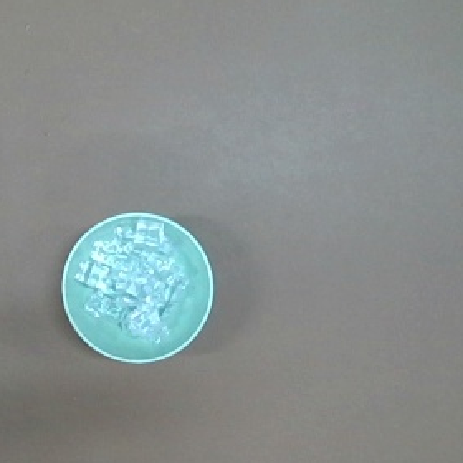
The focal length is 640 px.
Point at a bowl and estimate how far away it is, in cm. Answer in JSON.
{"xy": [80, 305], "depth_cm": 59.0}
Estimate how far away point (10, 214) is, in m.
0.61
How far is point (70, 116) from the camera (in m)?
0.60
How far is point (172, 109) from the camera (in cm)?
60.0
